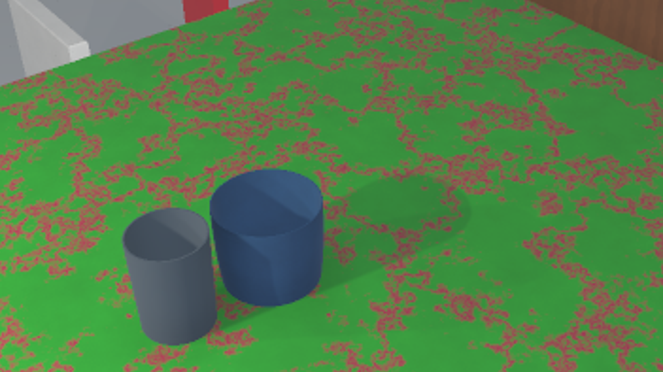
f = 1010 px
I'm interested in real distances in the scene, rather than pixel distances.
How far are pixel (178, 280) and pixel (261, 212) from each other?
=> 161 millimetres
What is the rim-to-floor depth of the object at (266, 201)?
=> 83 millimetres
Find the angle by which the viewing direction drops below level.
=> 36 deg
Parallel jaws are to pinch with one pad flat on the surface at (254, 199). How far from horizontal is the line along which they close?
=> 1 deg
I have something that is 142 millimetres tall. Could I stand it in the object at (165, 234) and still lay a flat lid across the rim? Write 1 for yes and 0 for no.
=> 0
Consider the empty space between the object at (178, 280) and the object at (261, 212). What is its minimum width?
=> 13 millimetres
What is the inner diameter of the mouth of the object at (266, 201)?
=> 102 millimetres
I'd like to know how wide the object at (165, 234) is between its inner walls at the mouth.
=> 71 millimetres
